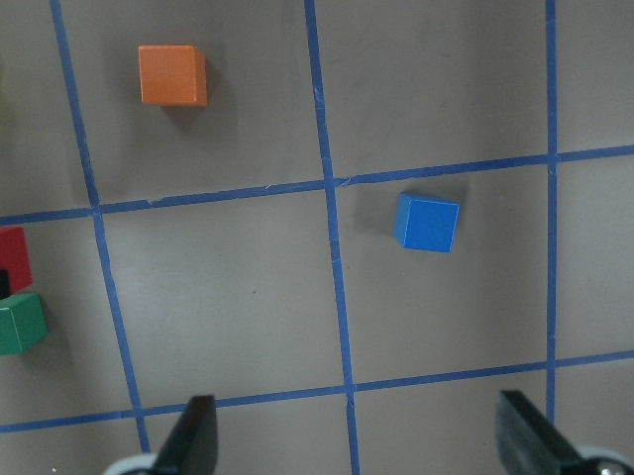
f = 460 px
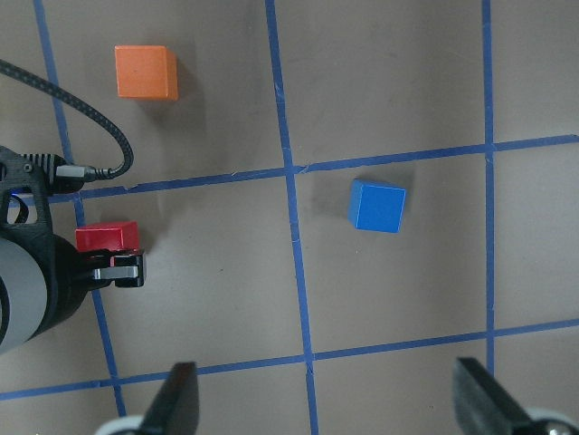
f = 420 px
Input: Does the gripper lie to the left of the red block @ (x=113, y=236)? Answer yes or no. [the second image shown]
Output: no
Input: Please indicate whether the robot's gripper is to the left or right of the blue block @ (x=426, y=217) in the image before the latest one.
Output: left
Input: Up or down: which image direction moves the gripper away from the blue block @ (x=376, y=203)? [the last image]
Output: down
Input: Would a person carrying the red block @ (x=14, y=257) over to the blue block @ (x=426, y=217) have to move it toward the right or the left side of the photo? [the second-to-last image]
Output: right
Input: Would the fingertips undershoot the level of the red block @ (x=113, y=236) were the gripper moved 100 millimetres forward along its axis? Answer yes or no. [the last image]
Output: yes
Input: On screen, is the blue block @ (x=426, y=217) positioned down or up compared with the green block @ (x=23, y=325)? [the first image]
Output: up
